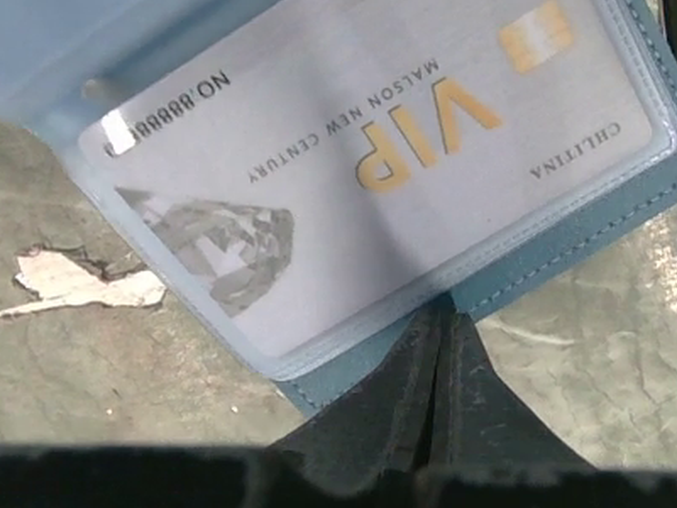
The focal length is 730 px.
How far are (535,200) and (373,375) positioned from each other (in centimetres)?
4.6

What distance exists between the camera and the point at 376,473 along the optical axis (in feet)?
0.234

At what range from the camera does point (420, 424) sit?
8.8cm

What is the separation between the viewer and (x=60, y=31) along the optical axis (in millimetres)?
128

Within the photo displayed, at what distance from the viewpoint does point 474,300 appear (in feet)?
0.462

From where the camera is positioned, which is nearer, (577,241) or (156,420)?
(577,241)

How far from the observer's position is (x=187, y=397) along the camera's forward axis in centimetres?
16.7

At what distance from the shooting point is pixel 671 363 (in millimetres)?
159

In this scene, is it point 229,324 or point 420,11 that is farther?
point 229,324

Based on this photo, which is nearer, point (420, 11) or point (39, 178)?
point (420, 11)

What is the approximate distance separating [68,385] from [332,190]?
77mm

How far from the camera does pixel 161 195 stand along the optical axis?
0.427 feet

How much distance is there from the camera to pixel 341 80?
0.398 ft

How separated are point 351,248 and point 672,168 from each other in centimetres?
6.0

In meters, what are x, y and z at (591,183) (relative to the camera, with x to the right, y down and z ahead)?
(0.045, -0.013, 0.125)

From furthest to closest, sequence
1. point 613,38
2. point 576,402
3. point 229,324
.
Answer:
point 576,402 → point 229,324 → point 613,38

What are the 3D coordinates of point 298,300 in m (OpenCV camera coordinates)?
(-0.007, 0.009, 0.139)

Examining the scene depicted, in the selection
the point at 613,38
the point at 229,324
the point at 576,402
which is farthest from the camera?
the point at 576,402

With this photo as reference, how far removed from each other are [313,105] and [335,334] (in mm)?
45

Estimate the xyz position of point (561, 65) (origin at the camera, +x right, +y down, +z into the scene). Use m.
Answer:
(0.037, -0.031, 0.117)

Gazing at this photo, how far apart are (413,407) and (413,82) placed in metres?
0.055

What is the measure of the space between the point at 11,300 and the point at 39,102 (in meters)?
0.045

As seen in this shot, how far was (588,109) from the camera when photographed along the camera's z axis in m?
0.119
